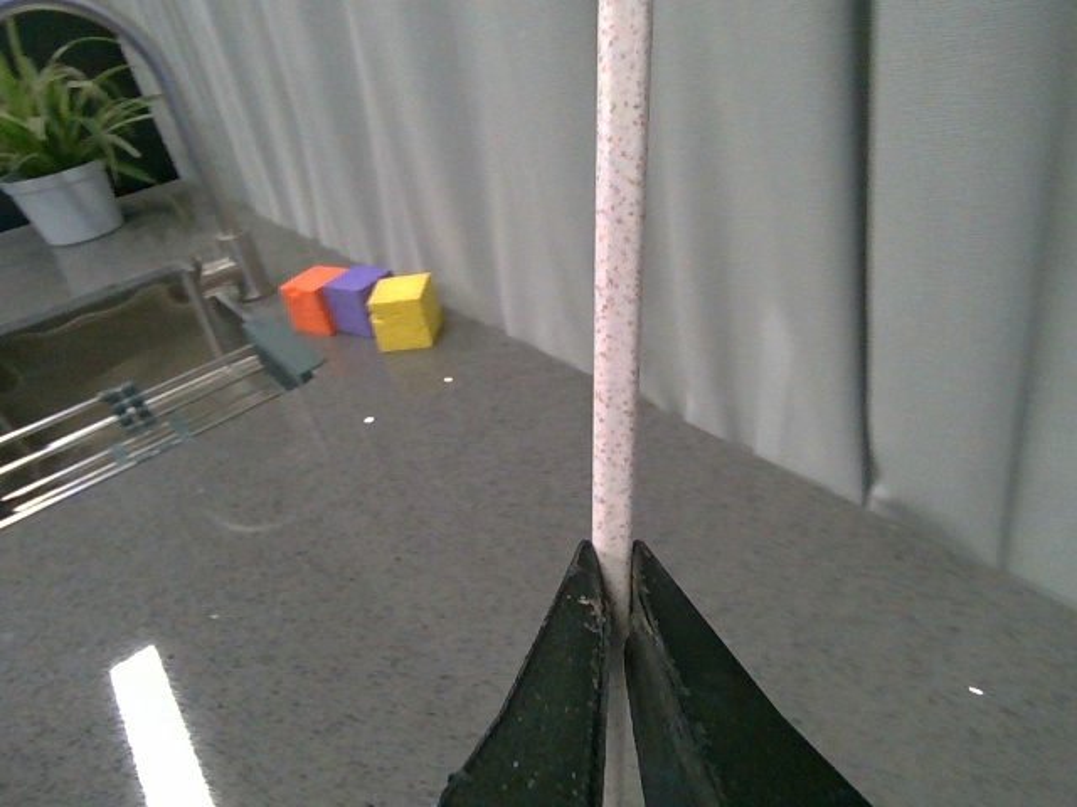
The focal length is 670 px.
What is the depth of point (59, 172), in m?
1.15
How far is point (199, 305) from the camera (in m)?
0.94
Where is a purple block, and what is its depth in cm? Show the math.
Position in the image: (349, 290)
Edge pixels: (342, 329), (361, 267)
Span in pixels = sqrt((361 - 342)^2 + (329 - 267)^2) = 65 px
Physical span ≈ 7.8 cm
Distance from the camera = focal length * physical span / span in pixels = 670 * 7.8 / 65 = 80.4 cm
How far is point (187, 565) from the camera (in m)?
0.52
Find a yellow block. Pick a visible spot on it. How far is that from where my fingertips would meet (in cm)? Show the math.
Where the fingertips would meet: pixel (592, 562), depth ≈ 10.0 cm
Yellow block: pixel (406, 310), depth ≈ 72.4 cm
Ahead = object depth - fingertip depth = 72.4 - 10.0 = 62.4 cm
Right of the fingertips ≈ -15.1 cm
Down from the fingertips ≈ -13.2 cm
Total distance = sqrt(ahead^2 + right^2 + down^2) = sqrt(62.4^2 + (-15.1)^2 + (-13.2)^2) = 65.5 cm
